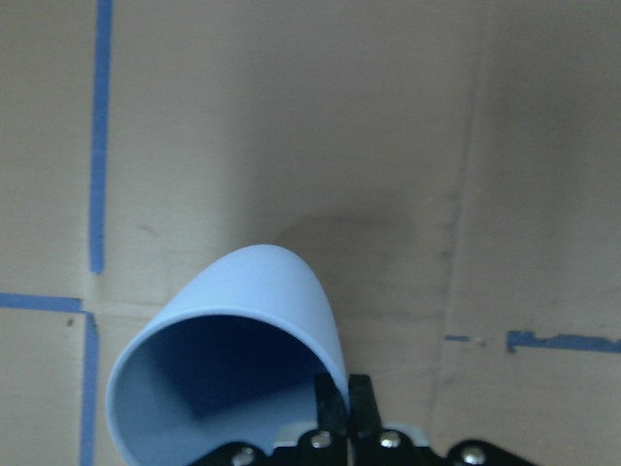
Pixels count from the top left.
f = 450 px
<question>From the camera, how far is the surface at (x=62, y=136)? In cm, please. Roughly is fine.</question>
<answer>Its depth is about 29 cm.</answer>
<question>The surface at (x=514, y=184) vs the surface at (x=226, y=272): is the first one nearer the camera?</question>
<answer>no</answer>
<question>How much distance separates the camera from the surface at (x=478, y=186)? In cm, please. Roughly is fine.</question>
<answer>About 29 cm.</answer>
<question>Depth estimate for the surface at (x=335, y=97), please. In cm, please. Roughly is fine.</question>
<answer>That's 28 cm.</answer>
<question>In this picture, how far from the camera is the surface at (x=394, y=110)? In cm, please. Roughly is fine.</question>
<answer>About 28 cm.</answer>
<question>In this picture, how far from the camera is the surface at (x=375, y=250)? In cm, please. Roughly is fine.</question>
<answer>Somewhere near 29 cm.</answer>
<question>The surface at (x=62, y=136) is how far from the surface at (x=375, y=250)? In cm, please. Roughly is fine.</question>
<answer>21 cm</answer>
